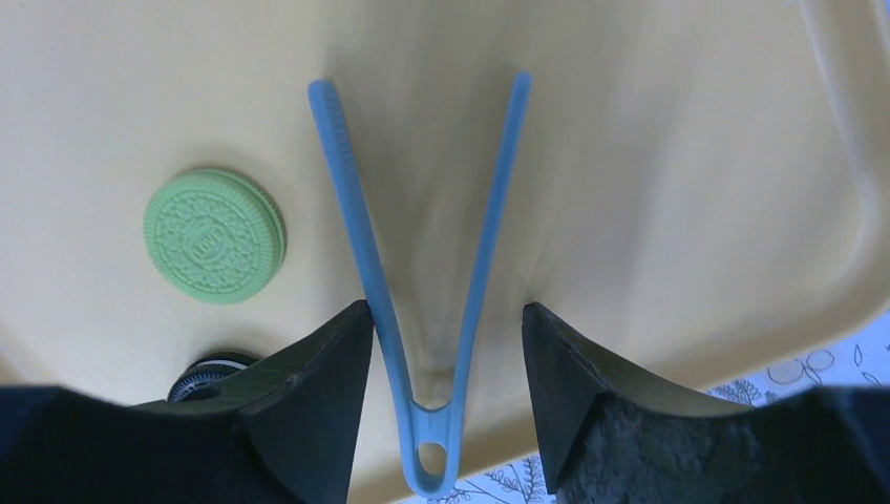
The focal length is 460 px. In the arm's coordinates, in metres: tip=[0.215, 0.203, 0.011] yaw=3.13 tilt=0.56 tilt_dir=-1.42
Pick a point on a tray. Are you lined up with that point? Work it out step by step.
Tray: at (696, 228)
Where the gripper would land: (448, 307)
Gap right in the image ~ 0.077 m
Gap up in the image ~ 0.029 m
Image right, in the arm's axes = (cos(yaw), sin(yaw)) = (cos(3.13), sin(3.13)) = (-1.000, 0.012)
Image up, in the arm's axes = (-sin(yaw), cos(yaw)) = (-0.012, -1.000)
Move = gap right * image right + gap up * image up = 0.077 * (-1.000, 0.012) + 0.029 * (-0.012, -1.000) = (-0.077, -0.028) m
Goal = tip + move = (0.215, 0.203) + (-0.077, -0.028) = (0.138, 0.175) m
Length of the move = sqrt((-0.077)**2 + (-0.028)**2) = 0.082 m
Lined up (within 0.02 m)? 0.082 >= 0.02, so no
